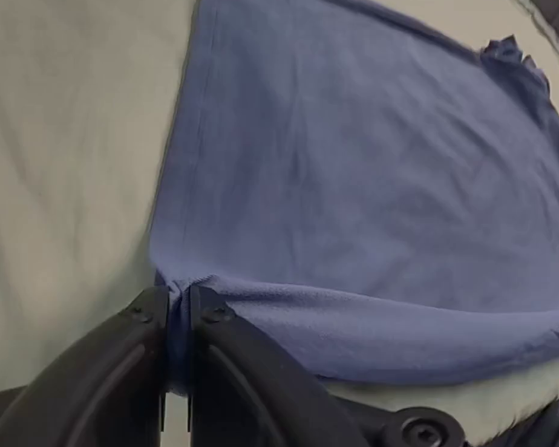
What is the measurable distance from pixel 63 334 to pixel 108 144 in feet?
0.388

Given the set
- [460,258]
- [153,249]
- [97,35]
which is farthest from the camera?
[460,258]

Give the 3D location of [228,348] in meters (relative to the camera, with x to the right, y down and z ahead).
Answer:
(-0.011, 0.031, 0.082)

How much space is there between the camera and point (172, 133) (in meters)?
0.210

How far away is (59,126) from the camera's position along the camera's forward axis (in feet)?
0.594

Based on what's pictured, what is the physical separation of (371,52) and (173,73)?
216 millimetres

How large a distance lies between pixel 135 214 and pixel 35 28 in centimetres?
19.0

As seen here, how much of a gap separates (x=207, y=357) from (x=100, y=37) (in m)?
0.253

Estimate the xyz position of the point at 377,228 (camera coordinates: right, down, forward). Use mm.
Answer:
(71, 5, 247)

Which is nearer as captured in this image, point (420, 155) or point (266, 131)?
point (266, 131)

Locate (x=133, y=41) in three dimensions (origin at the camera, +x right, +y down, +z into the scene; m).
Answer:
(-0.111, -0.143, 0.225)

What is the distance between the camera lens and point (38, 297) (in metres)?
0.148

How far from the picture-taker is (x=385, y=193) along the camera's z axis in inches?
10.25

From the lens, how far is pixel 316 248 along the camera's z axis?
0.223m

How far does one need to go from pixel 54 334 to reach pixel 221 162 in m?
0.144

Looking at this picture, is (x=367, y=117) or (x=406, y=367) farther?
(x=367, y=117)

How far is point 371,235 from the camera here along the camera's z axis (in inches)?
9.54

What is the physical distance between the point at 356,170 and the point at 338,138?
0.029 m

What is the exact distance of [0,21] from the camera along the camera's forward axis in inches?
7.24

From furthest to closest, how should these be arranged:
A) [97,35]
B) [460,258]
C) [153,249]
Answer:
[460,258] → [97,35] → [153,249]

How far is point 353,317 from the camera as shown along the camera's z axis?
18.4cm

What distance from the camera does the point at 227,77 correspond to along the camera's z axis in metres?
0.244

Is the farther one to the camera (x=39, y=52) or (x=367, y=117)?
(x=367, y=117)
